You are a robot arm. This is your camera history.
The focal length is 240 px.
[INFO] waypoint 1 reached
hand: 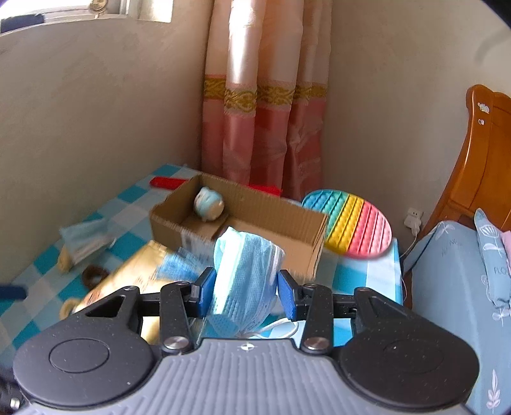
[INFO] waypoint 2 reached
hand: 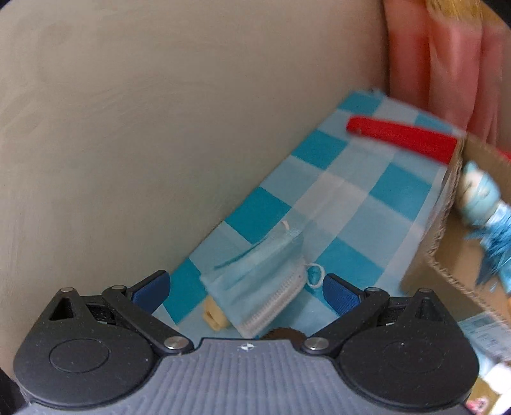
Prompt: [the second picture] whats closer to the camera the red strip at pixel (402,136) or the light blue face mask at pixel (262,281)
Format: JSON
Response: {"estimate": "light blue face mask"}

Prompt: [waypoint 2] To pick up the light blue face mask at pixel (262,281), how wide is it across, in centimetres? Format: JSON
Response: {"estimate_cm": 5.2}

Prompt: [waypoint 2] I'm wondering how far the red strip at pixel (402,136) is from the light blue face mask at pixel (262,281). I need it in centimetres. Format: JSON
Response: {"estimate_cm": 22.9}

